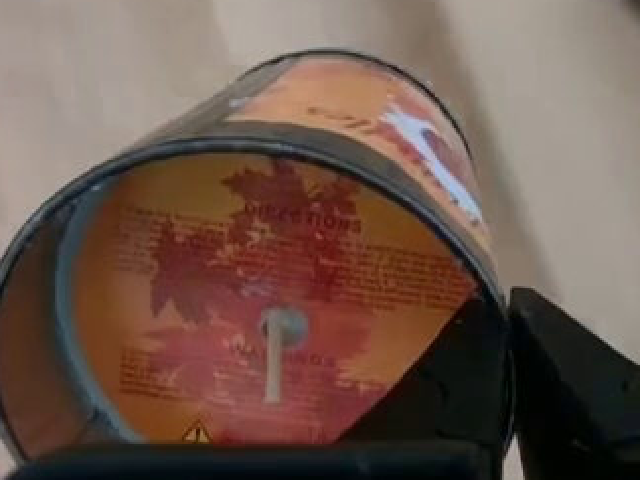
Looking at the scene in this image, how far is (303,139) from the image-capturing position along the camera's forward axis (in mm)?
88

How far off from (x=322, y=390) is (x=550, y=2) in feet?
0.589

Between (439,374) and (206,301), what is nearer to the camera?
(439,374)

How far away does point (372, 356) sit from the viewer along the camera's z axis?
122 mm

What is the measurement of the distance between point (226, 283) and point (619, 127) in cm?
16.8

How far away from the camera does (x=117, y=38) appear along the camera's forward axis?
0.397 meters

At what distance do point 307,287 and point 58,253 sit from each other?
41 millimetres

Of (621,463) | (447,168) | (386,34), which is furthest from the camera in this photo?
(386,34)

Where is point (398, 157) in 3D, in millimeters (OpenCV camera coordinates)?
(12, -12, 94)

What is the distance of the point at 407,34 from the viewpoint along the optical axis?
15.06 inches

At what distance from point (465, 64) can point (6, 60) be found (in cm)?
29.1

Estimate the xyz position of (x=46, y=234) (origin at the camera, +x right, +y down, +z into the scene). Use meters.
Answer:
(-0.042, -0.001, 0.109)

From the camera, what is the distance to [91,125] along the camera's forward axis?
392 mm

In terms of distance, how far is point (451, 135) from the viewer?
4.79 inches

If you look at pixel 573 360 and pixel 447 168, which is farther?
pixel 447 168

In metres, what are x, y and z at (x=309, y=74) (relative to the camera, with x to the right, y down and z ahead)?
(-0.002, -0.031, 0.119)

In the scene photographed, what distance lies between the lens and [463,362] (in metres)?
0.075

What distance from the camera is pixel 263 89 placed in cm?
11.2

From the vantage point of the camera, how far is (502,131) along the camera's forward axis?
8.82 inches

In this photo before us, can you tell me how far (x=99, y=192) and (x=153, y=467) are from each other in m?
0.084

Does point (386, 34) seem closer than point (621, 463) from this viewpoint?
No

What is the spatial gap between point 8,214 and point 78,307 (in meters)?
0.300

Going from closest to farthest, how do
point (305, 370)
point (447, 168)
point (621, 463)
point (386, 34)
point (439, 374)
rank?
point (621, 463)
point (439, 374)
point (447, 168)
point (305, 370)
point (386, 34)
